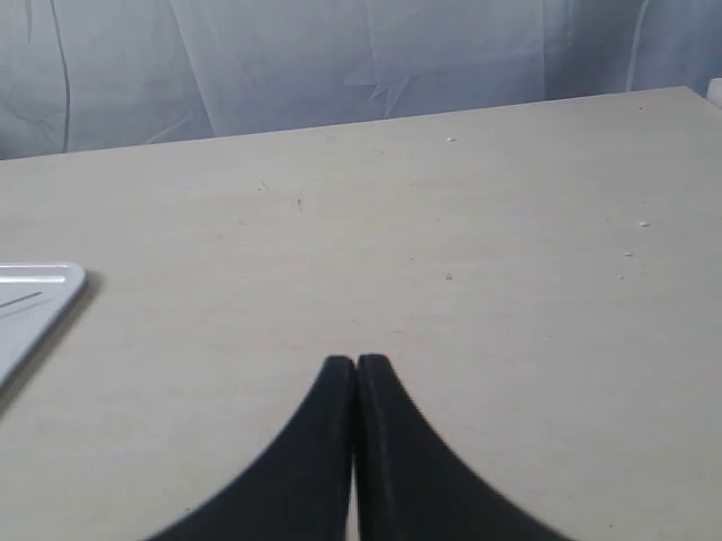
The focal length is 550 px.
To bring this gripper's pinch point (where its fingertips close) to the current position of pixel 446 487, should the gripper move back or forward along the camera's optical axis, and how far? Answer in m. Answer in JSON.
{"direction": "back", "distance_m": 0.049}

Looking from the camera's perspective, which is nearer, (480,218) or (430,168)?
(480,218)

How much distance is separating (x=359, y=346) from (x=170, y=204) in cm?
29.0

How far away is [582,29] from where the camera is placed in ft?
2.339

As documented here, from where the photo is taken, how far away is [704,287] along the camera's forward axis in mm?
371

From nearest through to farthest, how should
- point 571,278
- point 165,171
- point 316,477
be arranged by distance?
point 316,477 < point 571,278 < point 165,171

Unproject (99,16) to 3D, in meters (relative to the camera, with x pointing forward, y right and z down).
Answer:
(0.714, -0.331, -0.294)

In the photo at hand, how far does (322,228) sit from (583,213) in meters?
0.219

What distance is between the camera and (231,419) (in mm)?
329

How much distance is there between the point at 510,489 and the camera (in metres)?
0.274

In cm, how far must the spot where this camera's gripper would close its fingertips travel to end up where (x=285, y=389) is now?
23.3

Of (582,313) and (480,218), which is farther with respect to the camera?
(480,218)

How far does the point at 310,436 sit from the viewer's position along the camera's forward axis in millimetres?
83

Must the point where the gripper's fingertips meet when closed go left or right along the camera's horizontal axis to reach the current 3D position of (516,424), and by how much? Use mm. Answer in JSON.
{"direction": "right", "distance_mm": 85}

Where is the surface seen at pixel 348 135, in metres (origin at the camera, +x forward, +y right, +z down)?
(0.644, -0.013, -0.129)

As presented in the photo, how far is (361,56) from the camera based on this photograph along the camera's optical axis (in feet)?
2.414

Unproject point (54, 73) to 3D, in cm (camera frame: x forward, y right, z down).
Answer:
(75.9, -41.2, -23.4)

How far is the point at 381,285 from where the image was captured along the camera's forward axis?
413 mm

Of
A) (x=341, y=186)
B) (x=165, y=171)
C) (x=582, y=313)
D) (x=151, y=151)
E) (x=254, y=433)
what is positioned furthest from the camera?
(x=151, y=151)

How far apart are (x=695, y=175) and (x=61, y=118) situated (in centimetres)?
78.8

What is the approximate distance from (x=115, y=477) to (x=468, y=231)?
0.993 feet

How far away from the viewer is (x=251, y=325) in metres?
0.394

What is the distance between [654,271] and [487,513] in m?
0.378

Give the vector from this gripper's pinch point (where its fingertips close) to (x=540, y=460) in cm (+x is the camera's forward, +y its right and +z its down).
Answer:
(16.4, 9.3, 7.7)

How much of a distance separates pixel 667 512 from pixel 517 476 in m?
0.067

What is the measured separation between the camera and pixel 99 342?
400 millimetres

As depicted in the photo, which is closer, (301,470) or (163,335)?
(301,470)
